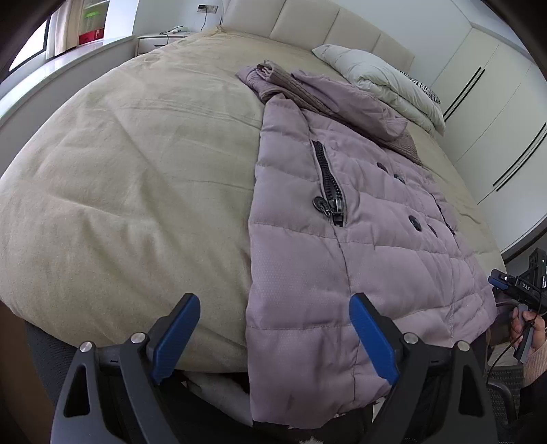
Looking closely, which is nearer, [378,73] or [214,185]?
[214,185]

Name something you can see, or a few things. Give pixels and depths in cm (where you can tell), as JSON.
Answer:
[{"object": "nightstand", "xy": [157, 41]}, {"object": "folded white duvet", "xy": [376, 75], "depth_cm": 78.4}, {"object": "mauve quilted jacket", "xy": [342, 246], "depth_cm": 18.0}, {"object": "beige bed", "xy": [120, 171], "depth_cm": 15.1}]

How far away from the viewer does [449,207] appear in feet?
1.198

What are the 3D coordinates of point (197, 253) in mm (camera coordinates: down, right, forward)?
(12, -55, 145)

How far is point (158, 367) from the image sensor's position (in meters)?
0.057

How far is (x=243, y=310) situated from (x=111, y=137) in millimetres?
234

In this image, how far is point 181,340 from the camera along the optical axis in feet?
0.263

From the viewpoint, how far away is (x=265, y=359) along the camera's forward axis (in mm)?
121

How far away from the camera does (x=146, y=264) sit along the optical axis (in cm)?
12.5

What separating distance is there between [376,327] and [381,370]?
0.020m

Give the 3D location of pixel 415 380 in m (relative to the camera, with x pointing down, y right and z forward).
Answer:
(0.046, 0.045, 0.043)

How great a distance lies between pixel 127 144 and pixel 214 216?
0.137m

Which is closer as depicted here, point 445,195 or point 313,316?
point 313,316

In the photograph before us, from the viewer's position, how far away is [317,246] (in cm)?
17.0

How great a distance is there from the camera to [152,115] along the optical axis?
203 mm

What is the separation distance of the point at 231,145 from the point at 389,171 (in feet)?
0.881

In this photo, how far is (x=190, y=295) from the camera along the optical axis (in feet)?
0.326

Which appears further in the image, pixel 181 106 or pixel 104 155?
pixel 181 106
